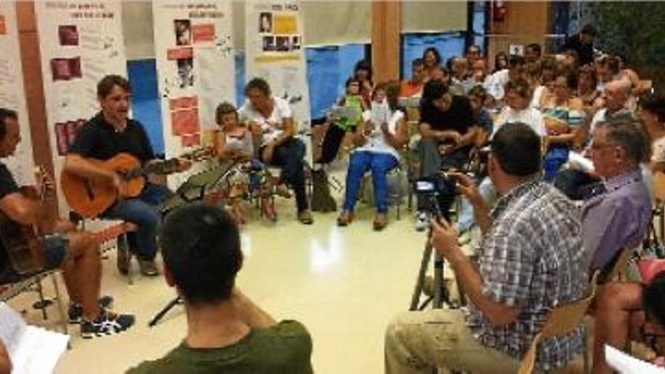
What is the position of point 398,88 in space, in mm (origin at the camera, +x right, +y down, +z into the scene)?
(555, -824, 6156)

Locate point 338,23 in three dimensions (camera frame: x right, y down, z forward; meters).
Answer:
(0.07, -1.71, 7.67)

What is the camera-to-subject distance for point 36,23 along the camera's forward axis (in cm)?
466

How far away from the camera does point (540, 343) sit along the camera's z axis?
2.25 m

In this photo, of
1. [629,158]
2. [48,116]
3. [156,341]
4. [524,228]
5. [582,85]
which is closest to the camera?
[524,228]

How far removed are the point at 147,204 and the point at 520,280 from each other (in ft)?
9.77

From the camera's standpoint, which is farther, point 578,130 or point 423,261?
point 578,130

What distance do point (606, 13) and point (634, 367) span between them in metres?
8.56

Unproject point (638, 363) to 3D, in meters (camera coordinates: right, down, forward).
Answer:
(0.74, 0.43, 1.78)

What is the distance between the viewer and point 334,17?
25.0 feet

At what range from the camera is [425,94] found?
19.1 ft

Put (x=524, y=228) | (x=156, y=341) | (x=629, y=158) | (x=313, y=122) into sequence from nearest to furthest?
(x=524, y=228)
(x=629, y=158)
(x=156, y=341)
(x=313, y=122)

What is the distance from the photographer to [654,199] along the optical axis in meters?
3.70

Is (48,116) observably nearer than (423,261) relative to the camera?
No

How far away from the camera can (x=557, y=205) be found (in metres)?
2.29

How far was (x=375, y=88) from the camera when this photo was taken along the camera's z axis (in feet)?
20.7

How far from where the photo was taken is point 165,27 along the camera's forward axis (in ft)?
17.6

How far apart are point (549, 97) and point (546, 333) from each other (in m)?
4.48

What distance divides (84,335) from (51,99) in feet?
5.35

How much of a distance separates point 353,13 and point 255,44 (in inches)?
76.6

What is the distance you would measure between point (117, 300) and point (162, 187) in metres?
0.89

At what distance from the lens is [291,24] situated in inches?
253

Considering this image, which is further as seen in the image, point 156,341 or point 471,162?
point 471,162
